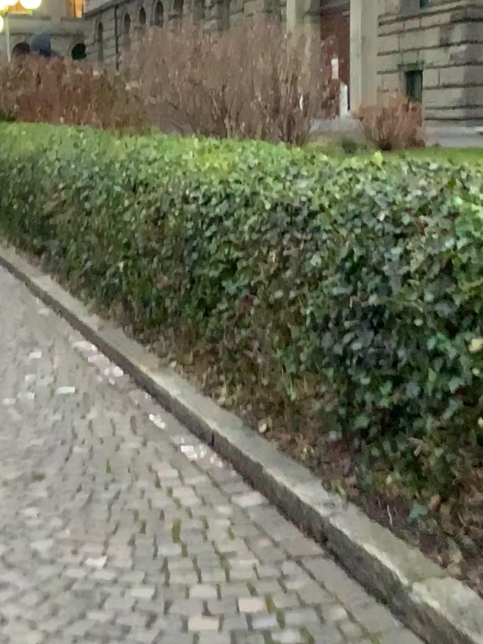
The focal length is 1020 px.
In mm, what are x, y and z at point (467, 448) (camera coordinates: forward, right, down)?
(3342, 735, 408)

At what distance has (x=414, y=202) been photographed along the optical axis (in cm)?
399

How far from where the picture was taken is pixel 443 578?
3015 mm

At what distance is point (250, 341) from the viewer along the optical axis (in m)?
4.93

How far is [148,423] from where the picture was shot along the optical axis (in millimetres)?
4897

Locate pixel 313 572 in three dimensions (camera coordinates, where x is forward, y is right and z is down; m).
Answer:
(3.30, 0.23, 0.80)

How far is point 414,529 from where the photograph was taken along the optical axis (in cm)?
337

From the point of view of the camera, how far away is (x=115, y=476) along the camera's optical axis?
13.7 feet

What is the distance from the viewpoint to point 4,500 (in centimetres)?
394

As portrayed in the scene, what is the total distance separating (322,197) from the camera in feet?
15.0

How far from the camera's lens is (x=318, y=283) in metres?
4.28
